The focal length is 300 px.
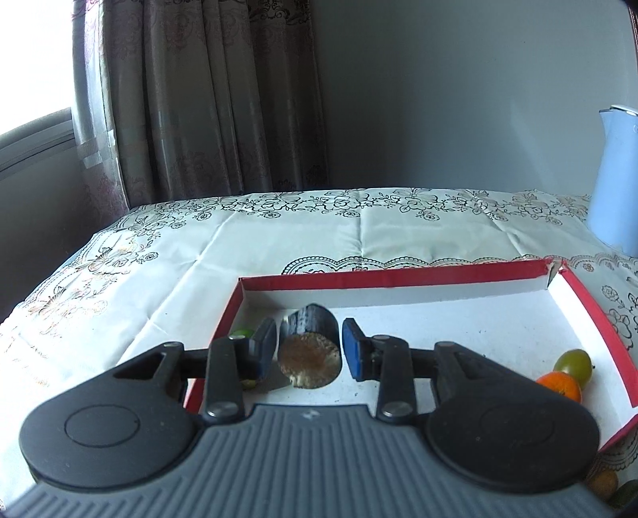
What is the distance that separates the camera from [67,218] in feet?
1.89

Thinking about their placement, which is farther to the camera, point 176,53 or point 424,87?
point 424,87

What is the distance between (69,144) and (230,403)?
0.83 metres

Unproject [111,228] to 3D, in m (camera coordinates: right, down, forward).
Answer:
(-0.397, -0.048, 0.494)

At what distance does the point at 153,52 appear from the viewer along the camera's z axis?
0.48 meters

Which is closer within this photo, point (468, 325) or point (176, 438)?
point (176, 438)

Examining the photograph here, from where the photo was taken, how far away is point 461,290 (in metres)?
0.25

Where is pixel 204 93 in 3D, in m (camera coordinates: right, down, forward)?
(-0.280, -0.418, 0.668)

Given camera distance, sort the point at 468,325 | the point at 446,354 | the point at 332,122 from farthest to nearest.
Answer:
the point at 332,122
the point at 468,325
the point at 446,354

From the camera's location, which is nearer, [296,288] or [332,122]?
[296,288]

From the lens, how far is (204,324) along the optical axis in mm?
255

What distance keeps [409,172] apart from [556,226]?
743 mm

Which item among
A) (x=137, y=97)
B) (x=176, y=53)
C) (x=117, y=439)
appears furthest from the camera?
(x=176, y=53)

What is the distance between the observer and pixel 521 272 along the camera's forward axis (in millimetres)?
236

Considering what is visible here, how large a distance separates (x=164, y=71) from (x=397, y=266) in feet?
2.08

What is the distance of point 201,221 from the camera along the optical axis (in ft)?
1.48

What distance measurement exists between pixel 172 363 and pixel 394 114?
3.629ft

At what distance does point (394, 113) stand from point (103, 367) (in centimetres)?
110.5

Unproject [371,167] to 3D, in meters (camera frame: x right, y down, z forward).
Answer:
(0.238, -0.339, 1.132)

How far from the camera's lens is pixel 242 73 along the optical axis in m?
0.73

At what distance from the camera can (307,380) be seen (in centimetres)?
12.3

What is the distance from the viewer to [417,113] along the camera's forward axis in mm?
930

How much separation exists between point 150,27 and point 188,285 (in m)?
0.61
